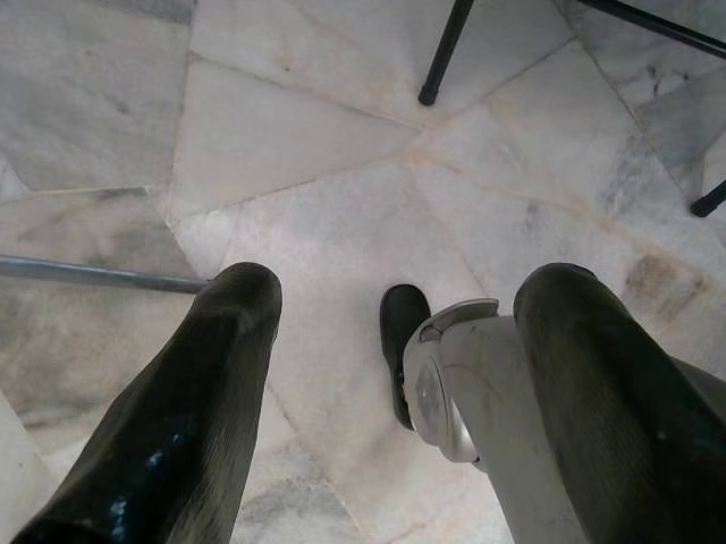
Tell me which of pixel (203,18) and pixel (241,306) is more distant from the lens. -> It would be pixel (203,18).
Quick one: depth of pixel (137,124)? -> About 60.3 centimetres.
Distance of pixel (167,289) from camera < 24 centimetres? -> No
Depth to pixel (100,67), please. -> 60.5 centimetres or so.
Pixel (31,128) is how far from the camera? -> Looks like 60.0 centimetres.
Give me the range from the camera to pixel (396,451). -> Around 59.8 centimetres.
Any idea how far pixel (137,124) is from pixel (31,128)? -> I'd say 14.1 centimetres.
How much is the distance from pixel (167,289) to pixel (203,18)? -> About 37.3 centimetres apart.
